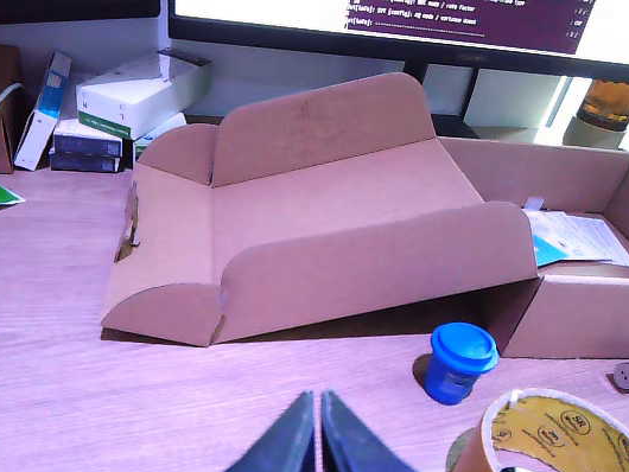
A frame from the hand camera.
Input: The blue cap: how wide? Measure in millimetres. Roughly is fine.
Output: about 37 mm
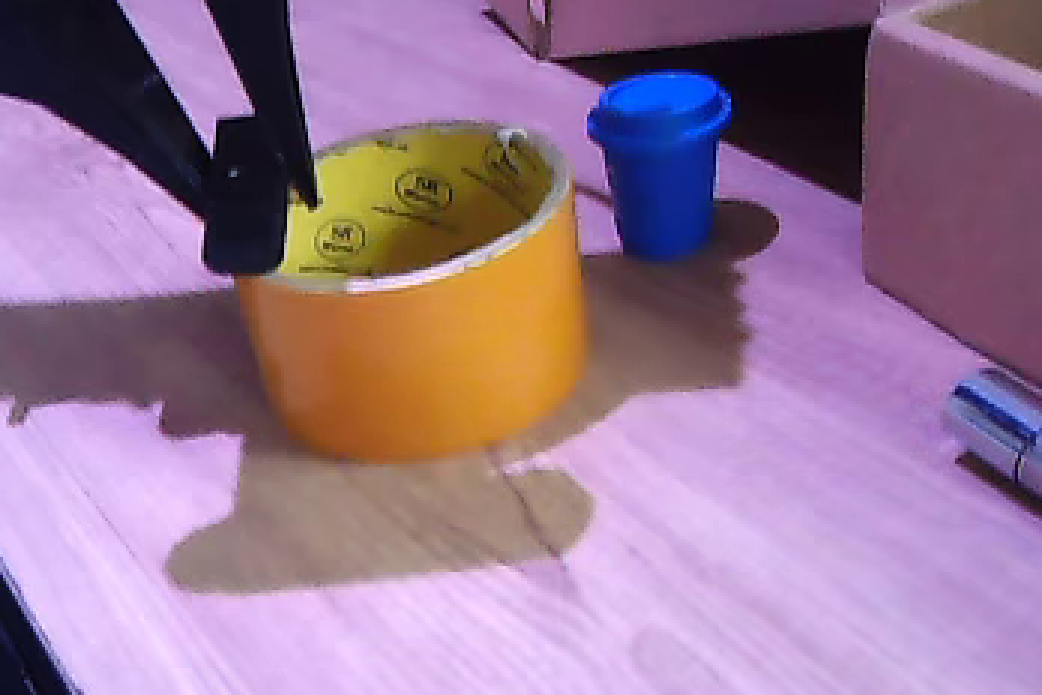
Input: The tape roll: how wide? Measure in millimetres. Roughly is fine.
Output: about 80 mm
